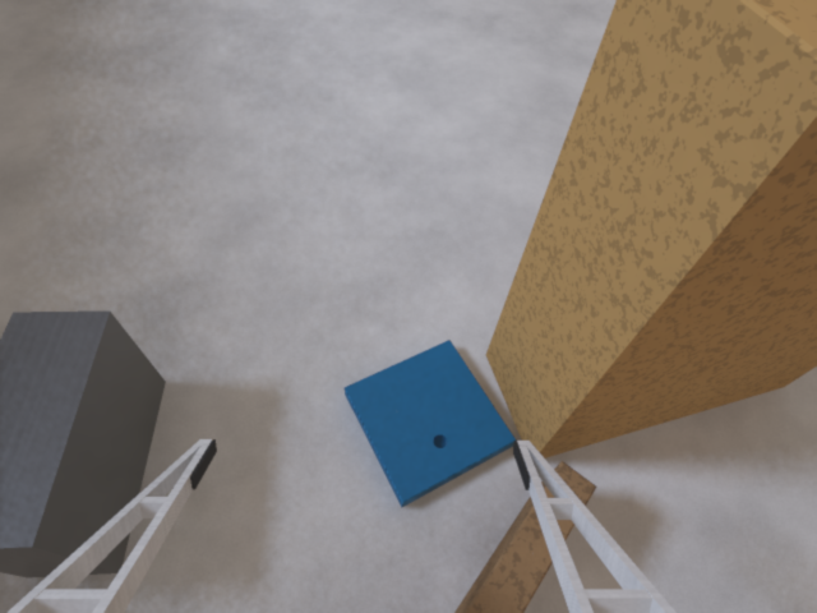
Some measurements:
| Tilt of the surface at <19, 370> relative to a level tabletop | 0 degrees |
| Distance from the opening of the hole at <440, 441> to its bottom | 5 mm |
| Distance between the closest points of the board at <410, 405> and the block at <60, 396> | 94 mm |
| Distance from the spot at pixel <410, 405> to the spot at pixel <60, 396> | 148 mm |
